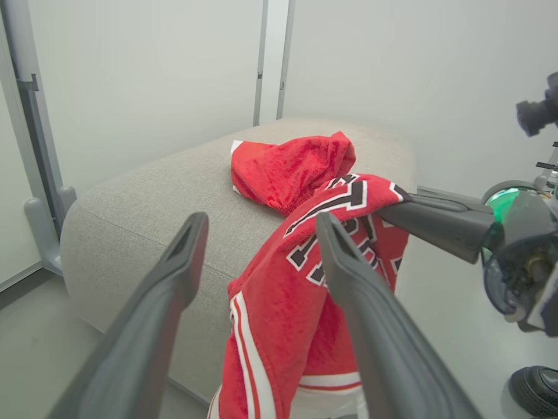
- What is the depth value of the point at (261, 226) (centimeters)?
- 39.0 centimeters
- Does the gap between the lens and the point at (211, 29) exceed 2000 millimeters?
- no
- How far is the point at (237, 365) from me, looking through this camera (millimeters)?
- 174 millimeters
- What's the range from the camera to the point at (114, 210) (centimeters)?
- 42.6 centimeters
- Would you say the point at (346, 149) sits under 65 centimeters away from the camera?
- yes
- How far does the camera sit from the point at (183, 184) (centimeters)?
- 47.3 centimeters
